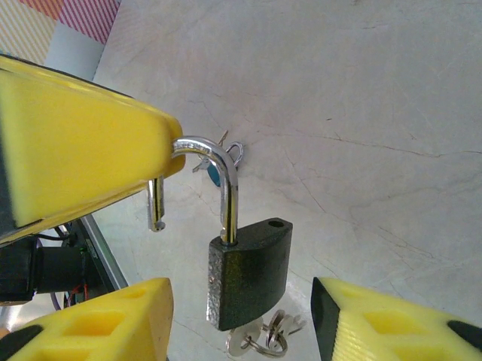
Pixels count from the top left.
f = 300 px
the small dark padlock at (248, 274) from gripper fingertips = 9 mm
